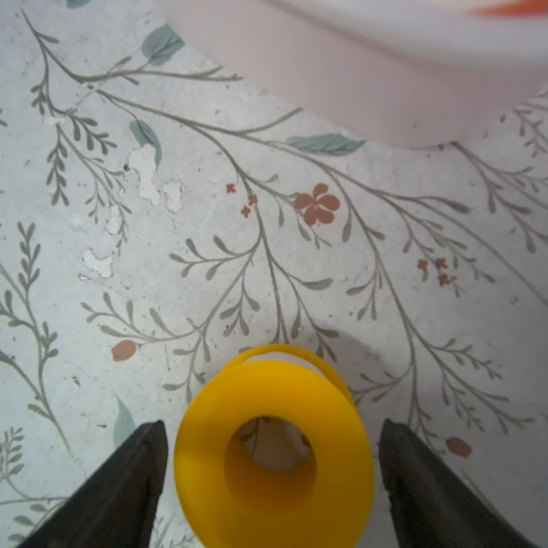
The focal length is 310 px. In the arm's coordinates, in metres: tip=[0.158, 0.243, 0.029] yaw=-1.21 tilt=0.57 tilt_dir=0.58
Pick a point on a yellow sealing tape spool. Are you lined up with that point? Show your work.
Yellow sealing tape spool: pixel (246, 505)
Going straight down, the gripper lands at: (280, 420)
Error right in the image: about -0.007 m
Error up in the image: about -0.015 m
Image right, in the arm's axes = (cos(yaw), sin(yaw)) = (cos(-1.21), sin(-1.21)) = (0.353, -0.936)
Image up, in the arm's axes = (-sin(yaw), cos(yaw)) = (0.936, 0.353)
Move = error right * image right + error up * image up = -0.007 * (0.353, -0.936) + (-0.015) * (0.936, 0.353) = (-0.017, 0.001) m
Target = tip + move = (0.158, 0.243) + (-0.017, 0.001) = (0.141, 0.244) m
Distance to move = sqrt((-0.017)^2 + 0.001^2) = 0.017 m
Lined up (within 0.02 m)? 0.017 < 0.02, so yes
